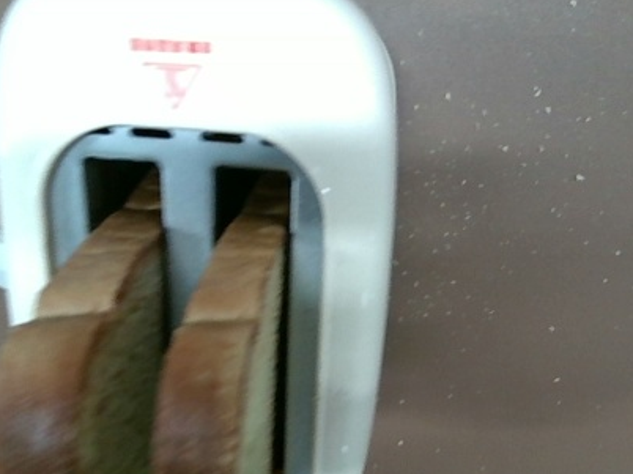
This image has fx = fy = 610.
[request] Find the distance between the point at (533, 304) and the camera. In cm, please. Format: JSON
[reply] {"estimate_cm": 35.9}
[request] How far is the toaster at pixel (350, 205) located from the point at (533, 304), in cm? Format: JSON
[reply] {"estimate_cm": 21.4}
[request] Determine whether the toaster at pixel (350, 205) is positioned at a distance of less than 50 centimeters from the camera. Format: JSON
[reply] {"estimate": true}
